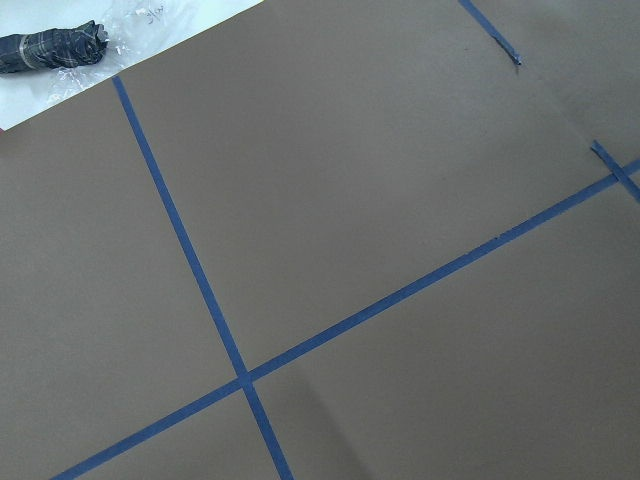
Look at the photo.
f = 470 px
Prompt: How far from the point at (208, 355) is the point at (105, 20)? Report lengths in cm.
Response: Approximately 57.7 centimeters.

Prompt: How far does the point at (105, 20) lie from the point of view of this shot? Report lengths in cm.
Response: Looks like 71.3 centimeters.

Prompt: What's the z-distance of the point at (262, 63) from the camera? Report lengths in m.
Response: Somewhere near 0.535 meters.

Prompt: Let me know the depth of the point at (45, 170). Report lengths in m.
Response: The depth is 0.521 meters.

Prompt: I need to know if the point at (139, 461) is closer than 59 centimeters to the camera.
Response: yep

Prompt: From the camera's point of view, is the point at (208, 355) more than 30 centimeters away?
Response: yep

